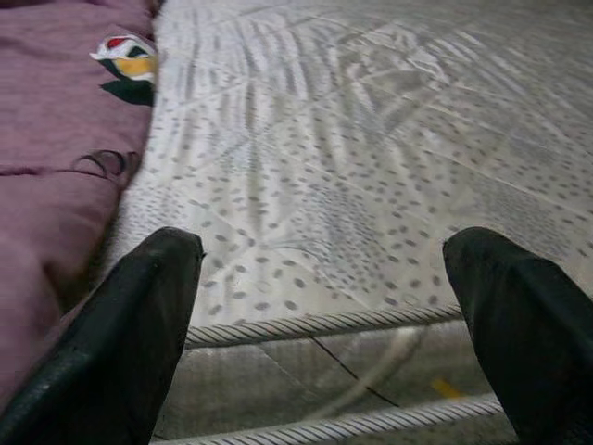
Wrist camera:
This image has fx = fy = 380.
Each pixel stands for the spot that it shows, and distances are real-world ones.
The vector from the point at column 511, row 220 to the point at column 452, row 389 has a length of 14.8 cm.
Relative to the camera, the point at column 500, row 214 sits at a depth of 31.4 cm.
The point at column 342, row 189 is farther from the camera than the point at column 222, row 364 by 10.7 cm.
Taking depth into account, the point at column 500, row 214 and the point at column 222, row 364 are 24.8 cm apart.
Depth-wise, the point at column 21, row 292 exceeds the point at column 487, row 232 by 10.0 cm.
